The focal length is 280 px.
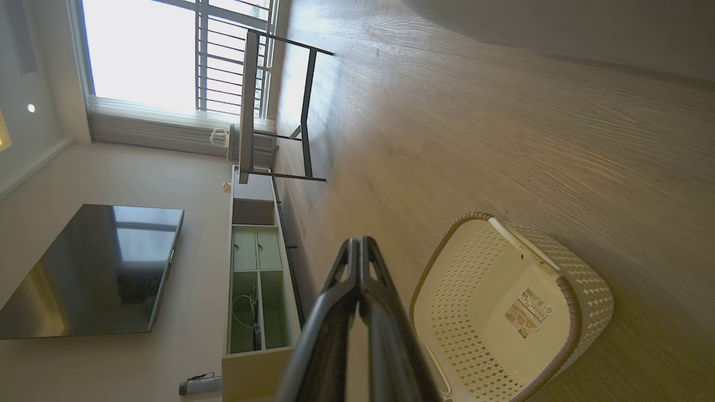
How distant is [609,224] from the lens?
0.381 m

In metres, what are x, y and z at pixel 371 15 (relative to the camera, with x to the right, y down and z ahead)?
(0.062, -0.795, 1.180)

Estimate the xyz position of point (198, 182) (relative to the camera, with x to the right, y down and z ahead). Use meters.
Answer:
(-1.605, -0.161, 2.755)

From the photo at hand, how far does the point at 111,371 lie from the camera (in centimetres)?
124.7

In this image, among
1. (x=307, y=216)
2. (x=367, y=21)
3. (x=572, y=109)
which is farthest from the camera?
(x=307, y=216)

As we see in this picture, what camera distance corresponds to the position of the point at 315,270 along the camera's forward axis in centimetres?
163.6

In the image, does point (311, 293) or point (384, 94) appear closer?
point (384, 94)

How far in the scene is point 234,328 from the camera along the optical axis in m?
1.529

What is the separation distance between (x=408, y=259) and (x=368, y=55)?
883mm

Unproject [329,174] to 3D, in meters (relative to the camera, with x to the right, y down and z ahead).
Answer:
(-0.155, -0.135, 1.532)

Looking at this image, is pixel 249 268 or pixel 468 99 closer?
pixel 468 99

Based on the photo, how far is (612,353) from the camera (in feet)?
1.180

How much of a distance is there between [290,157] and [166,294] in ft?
4.707

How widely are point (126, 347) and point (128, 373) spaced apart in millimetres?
142

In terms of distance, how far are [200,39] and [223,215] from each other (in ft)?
6.574

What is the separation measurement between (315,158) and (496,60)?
1.364m

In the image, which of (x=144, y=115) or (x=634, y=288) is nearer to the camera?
(x=634, y=288)

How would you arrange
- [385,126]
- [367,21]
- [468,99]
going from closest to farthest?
[468,99] → [385,126] → [367,21]

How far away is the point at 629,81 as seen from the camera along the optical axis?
1.210 ft

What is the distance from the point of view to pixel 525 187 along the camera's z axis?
1.649 feet

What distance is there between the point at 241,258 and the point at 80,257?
98.6 cm

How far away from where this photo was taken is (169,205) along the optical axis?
7.747ft

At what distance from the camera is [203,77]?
310.5 centimetres
